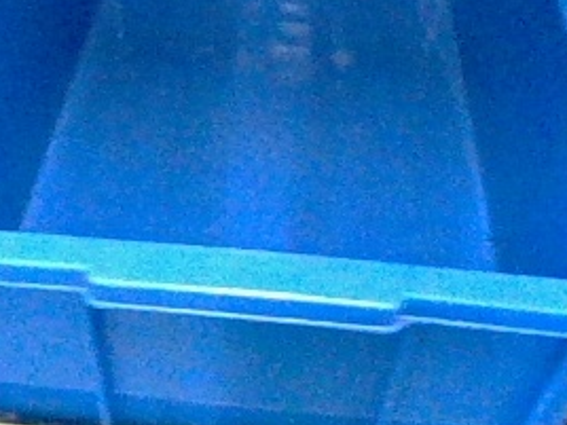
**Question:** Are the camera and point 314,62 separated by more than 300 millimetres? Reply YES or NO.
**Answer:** YES

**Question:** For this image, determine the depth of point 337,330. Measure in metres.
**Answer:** About 0.358 metres.

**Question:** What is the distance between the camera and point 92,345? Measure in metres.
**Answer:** 0.376 metres.

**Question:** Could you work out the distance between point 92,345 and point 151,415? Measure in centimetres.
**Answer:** Somewhere around 7.2 centimetres.

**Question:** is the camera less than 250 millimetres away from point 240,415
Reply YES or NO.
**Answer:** NO

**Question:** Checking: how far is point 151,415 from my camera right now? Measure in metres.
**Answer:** 0.431 metres from the camera.

